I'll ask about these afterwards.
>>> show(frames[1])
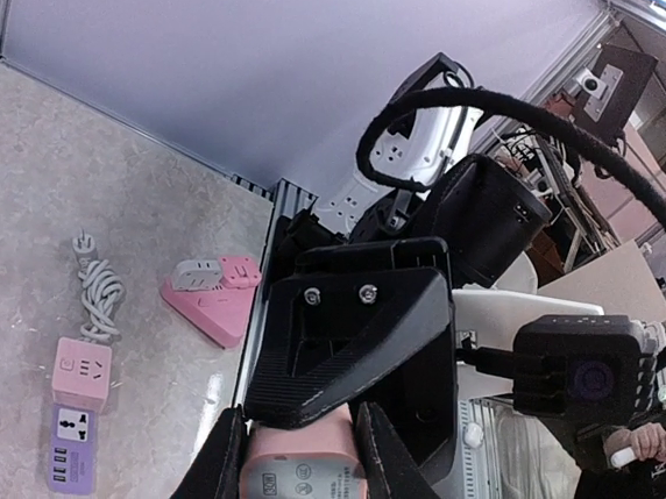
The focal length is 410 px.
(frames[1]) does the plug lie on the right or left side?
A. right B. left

B

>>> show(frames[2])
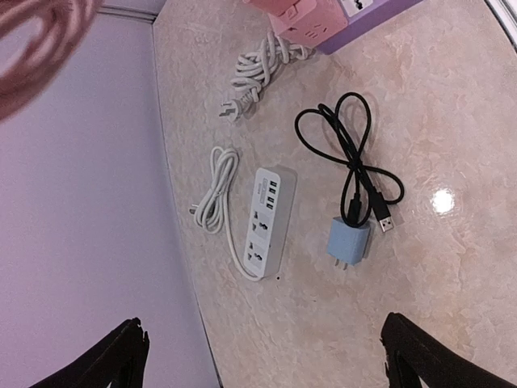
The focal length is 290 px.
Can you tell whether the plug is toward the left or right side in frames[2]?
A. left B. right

B

